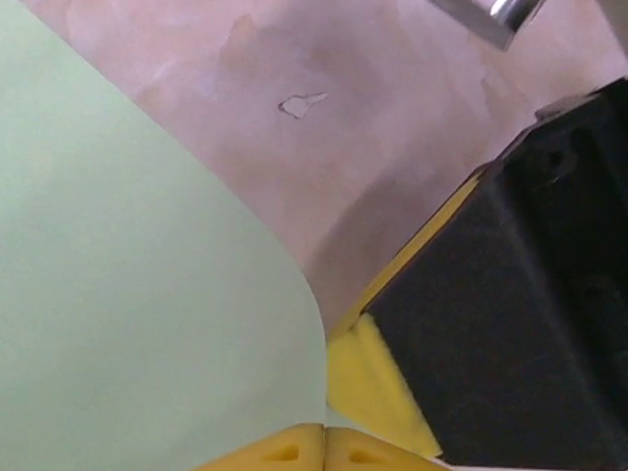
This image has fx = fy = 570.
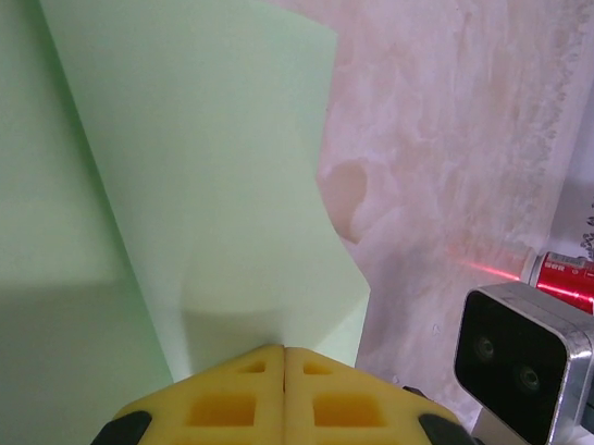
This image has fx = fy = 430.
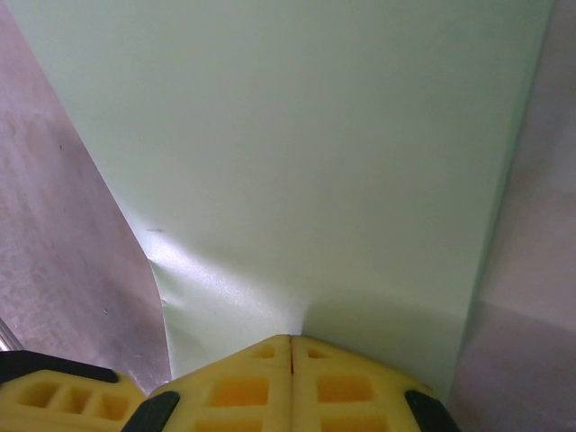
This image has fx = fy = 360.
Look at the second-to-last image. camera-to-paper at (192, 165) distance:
7.8 cm.
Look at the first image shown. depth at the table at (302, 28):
17.7 cm.
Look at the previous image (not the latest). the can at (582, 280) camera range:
52.0 cm.
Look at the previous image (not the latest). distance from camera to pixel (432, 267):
22.3 cm.
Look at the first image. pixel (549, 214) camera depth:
10.2 cm.
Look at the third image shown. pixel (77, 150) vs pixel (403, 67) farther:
Pixel (77, 150).
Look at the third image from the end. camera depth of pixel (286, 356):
15.6 cm.
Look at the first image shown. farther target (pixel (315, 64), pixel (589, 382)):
Pixel (315, 64).
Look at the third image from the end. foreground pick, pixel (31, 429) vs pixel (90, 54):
Pixel (31, 429).
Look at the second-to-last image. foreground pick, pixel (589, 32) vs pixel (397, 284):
Pixel (397, 284).
